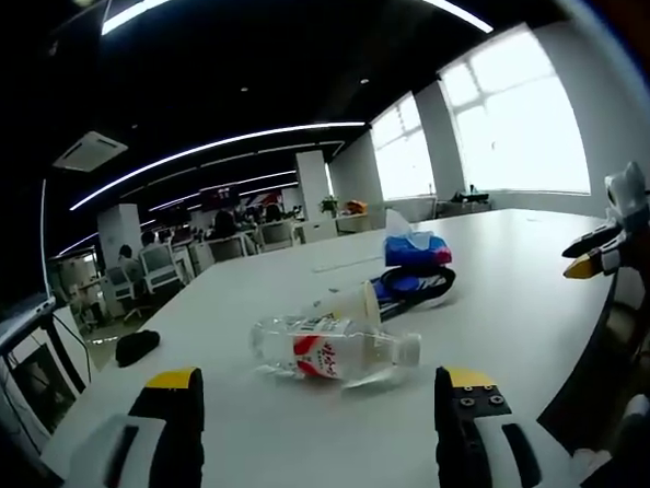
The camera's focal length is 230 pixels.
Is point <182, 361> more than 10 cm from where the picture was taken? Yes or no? yes
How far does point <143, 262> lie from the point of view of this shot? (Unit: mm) 2387 mm
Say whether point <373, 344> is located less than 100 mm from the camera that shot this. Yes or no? no
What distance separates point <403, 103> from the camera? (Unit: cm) 354.5 cm
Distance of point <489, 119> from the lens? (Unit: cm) 188.4 cm
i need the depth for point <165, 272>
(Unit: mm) 2523 mm
